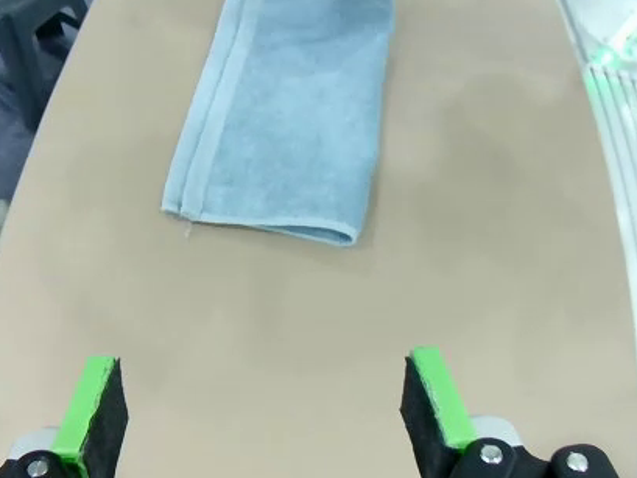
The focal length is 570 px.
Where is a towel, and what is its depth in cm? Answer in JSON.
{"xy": [276, 153], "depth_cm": 51.4}
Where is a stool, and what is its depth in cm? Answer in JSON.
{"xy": [13, 3], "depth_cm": 124.1}
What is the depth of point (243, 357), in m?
0.432
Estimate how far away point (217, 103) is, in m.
0.539
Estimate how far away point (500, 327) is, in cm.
45.1
